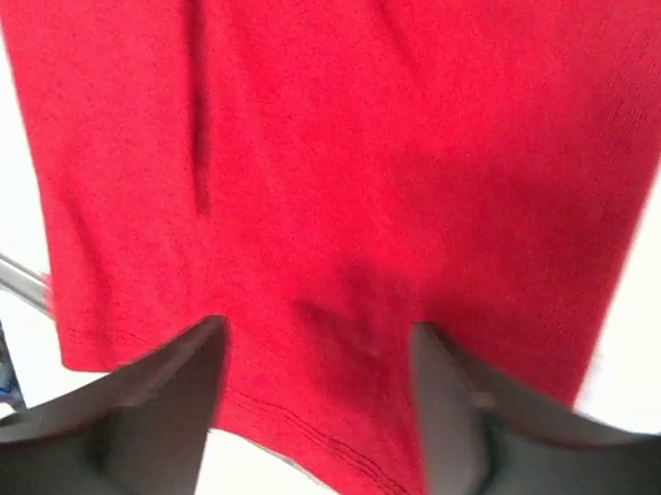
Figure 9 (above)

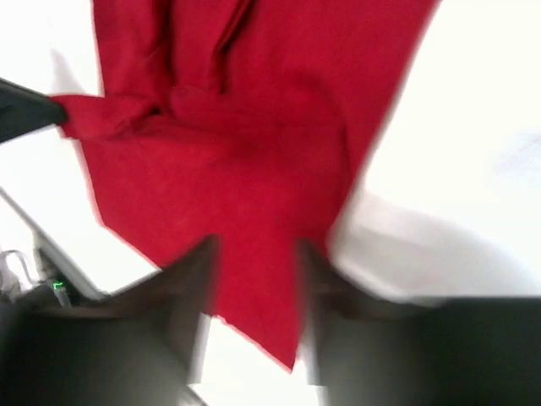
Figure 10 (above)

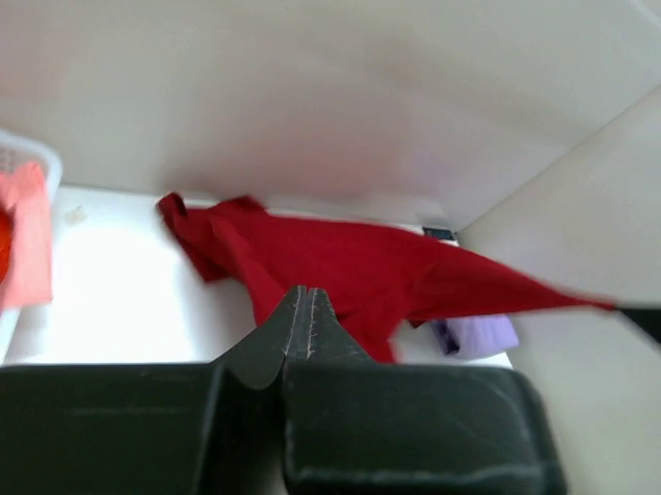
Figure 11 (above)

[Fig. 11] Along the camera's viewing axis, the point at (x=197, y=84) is 50 cm out.
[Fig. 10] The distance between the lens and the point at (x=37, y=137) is 43 cm.
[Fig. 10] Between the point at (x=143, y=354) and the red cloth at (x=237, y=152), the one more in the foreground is the point at (x=143, y=354).
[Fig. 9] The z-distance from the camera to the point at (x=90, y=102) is 20 cm.
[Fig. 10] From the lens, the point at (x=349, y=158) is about 17 cm away.
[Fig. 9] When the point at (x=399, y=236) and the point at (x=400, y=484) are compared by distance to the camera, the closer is the point at (x=399, y=236).
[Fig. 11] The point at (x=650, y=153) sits 76 cm from the camera.
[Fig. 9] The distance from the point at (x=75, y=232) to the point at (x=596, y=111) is 22 cm.
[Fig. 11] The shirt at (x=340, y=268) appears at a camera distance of 71 cm.
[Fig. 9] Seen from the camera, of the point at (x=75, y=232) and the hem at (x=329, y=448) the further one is the point at (x=75, y=232).
